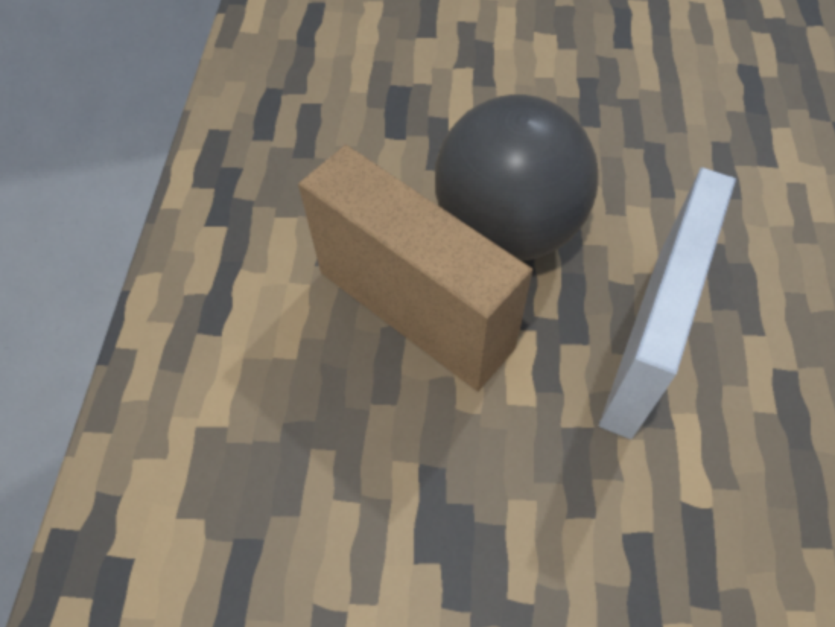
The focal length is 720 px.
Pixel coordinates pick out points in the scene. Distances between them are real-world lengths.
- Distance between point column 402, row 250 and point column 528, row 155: 0.060 metres
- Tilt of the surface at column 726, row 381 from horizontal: 0 degrees
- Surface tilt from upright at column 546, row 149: 66 degrees
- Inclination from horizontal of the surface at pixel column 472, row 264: 0 degrees
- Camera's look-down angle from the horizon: 60 degrees
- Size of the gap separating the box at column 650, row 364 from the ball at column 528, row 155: 0.033 metres
